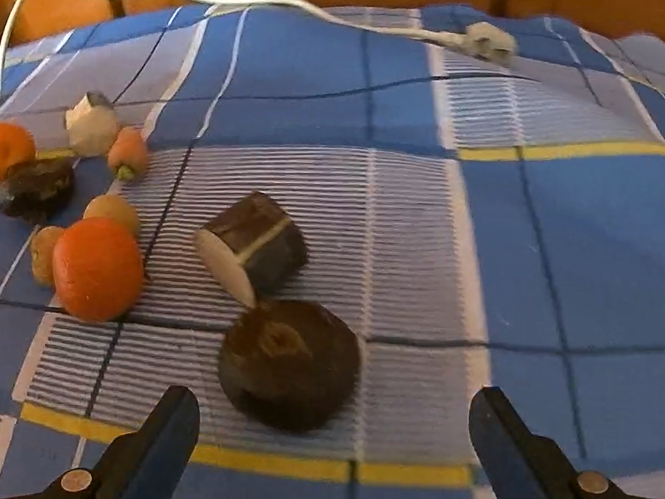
> Were the dark brown round fruit at 289,357 and the orange fruit at 98,260 swapped, would the camera then see the orange fruit at 98,260 to the right or left of the dark brown round fruit at 289,357?
right
> In a Cartesian frame with y pointing up over the image, would subtracting the y of the dark brown round fruit at 289,357 from the y of the orange fruit at 98,260 give a negative or positive number?
positive
> If a person described the orange fruit at 98,260 as being to the left of the dark brown round fruit at 289,357 here, did they get it right?
yes
